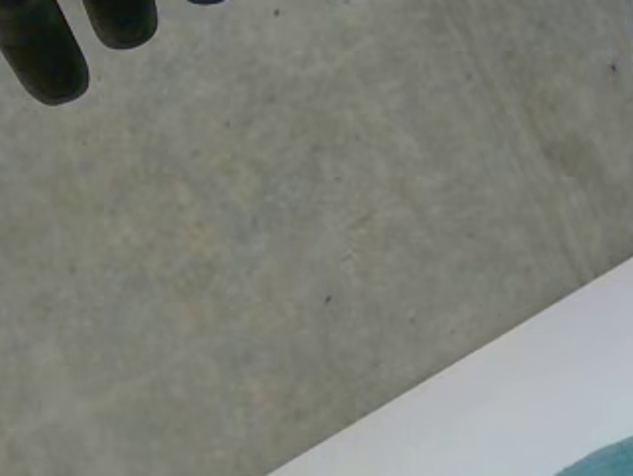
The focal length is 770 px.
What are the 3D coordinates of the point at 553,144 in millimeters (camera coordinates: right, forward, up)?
(200, 646, 79)

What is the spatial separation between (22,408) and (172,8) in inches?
12.78

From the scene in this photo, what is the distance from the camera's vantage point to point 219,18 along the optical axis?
0.60 metres

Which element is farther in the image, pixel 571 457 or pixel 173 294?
pixel 173 294

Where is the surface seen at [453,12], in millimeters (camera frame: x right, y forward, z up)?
(111, 628, 182)

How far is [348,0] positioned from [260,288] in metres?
0.24

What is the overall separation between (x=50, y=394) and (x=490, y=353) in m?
0.35

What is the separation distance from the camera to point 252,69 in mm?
608

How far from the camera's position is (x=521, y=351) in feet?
1.95

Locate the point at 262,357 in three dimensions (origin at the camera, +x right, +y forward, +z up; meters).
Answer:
(-0.043, 0.619, -0.096)

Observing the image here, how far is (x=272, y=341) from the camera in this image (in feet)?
2.03

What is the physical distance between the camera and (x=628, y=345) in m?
0.52

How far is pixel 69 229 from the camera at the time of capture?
0.59 meters

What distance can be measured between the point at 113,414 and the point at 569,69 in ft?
1.53

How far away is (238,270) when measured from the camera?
2.012 feet

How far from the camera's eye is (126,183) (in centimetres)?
59.9

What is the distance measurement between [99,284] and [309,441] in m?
0.21

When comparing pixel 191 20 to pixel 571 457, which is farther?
pixel 191 20

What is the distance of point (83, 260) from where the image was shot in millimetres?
597

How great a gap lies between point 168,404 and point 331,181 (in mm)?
218
